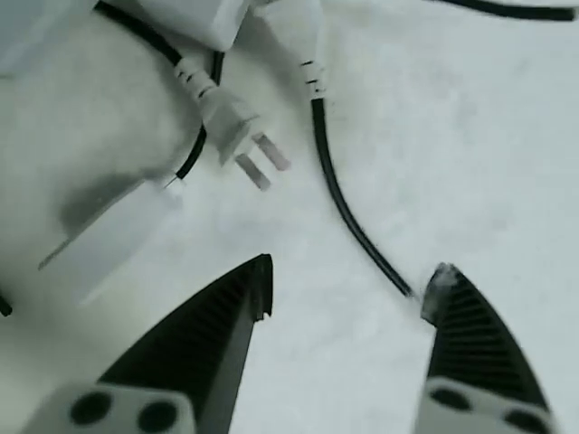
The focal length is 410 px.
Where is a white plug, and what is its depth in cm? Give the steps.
Position in the image: (232, 124)
Opposite edges: (187, 59), (269, 185)
Size in pixels = √((269 - 187)² + (185 - 59)²) = 150 px
True size ≈ 5.6 cm
Depth = focal length × true size / size in pixels = 410 × 5.6 / 150 = 15.3 cm
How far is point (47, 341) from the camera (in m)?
0.184
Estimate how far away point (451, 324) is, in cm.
9.9
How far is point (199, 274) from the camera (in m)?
0.180
